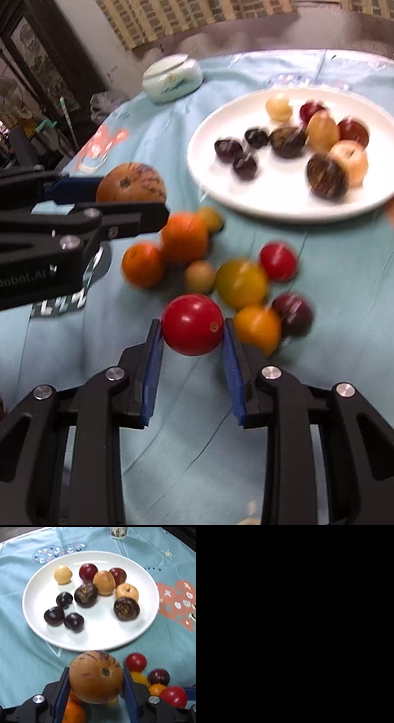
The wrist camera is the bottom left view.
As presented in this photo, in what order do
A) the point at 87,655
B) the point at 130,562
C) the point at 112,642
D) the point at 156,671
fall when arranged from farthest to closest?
1. the point at 130,562
2. the point at 112,642
3. the point at 156,671
4. the point at 87,655

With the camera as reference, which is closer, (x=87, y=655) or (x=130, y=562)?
(x=87, y=655)

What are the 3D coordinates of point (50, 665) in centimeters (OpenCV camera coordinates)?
(-7.3, 6.2, 22.1)

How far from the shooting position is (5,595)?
0.996 ft

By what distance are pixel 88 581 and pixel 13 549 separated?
35.7 cm

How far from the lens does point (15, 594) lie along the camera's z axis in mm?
306

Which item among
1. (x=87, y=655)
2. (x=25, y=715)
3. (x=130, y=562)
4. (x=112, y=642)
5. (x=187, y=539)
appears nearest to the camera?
(x=25, y=715)

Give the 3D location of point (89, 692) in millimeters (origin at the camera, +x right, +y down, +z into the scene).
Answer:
(-6, 45, 94)

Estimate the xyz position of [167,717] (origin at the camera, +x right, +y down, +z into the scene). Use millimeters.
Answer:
(35, 45, 58)

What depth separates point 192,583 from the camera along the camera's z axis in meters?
0.326

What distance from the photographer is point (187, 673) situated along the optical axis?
214 mm

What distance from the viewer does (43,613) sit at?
0.266 meters

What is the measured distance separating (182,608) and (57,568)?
0.274 metres

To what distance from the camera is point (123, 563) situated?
1.063ft

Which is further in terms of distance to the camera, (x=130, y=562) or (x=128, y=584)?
(x=130, y=562)

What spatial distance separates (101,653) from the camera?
4.29 inches

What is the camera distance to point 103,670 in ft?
0.325

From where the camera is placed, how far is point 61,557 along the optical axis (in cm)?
32.4

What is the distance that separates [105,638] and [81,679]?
0.145 metres

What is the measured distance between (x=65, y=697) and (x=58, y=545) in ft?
1.488

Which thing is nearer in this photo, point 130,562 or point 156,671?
point 156,671

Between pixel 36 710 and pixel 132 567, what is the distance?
32.0 cm

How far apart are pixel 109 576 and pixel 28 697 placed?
24.3 cm
